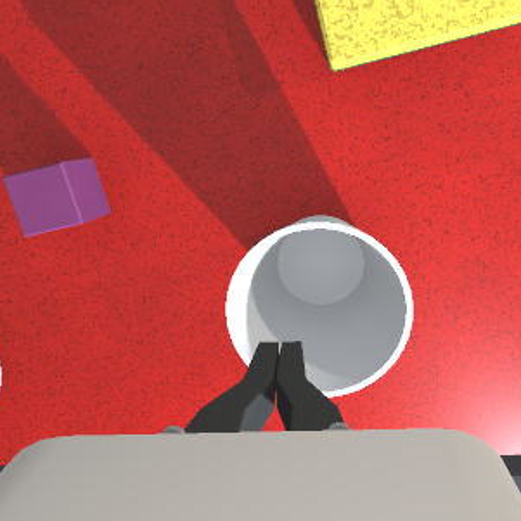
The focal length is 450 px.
- the cup at [322, 302] less than 7 centimeters from the end effector fingertips
- no
- Identify whether the cube at [56, 196] is left or right of the gripper in the image. Tell me briefly.
- I'd say left.
- How much should the hand move up or down, in its own frame, to line up with the cube at [56, 196]? Measure in cm. Tell me briefly.
- Nudge it 3.7 centimeters up.
- how far left-right is the spot at pixel [392, 80] relative to the hand
Measure in cm. Tell me briefly.
- Roughly 5.6 centimeters to the right.
- What planar move lines the claw up with the spot at pixel [253, 239], no forward motion? Measure in cm. Tell me briefly.
- Approximately 2.7 centimeters to the left and 0.3 centimeters up.
